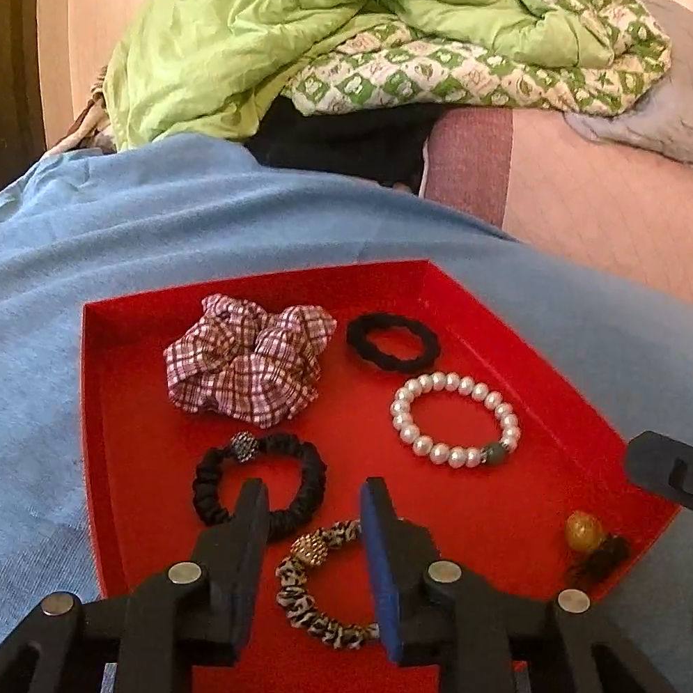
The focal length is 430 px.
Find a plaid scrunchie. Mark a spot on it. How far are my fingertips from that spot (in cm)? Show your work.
Where the fingertips would meet: at (314, 491), depth ≈ 13.1 cm
Plaid scrunchie: at (247, 362), depth ≈ 20.0 cm
Ahead = object depth - fingertip depth = 20.0 - 13.1 = 6.9 cm
Right of the fingertips ≈ -3.2 cm
Down from the fingertips ≈ -4.3 cm
Distance = sqrt(ahead^2 + right^2 + down^2) = sqrt(6.9^2 + (-3.2)^2 + (-4.3)^2) = 8.7 cm
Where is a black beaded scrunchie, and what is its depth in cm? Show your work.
Location: (367, 324)
Edges: (347, 330), (438, 355)
Span in the image = sqrt((438 - 347)^2 + (355 - 330)^2) = 94 px
Physical span ≈ 5.8 cm
Distance = focal length * physical span / span in the image = 430 * 5.8 / 94 = 26.5 cm
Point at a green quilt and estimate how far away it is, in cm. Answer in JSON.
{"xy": [212, 47], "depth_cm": 41.4}
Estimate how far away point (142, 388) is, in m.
0.213
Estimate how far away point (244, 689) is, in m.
0.116
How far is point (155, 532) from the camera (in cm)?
15.7
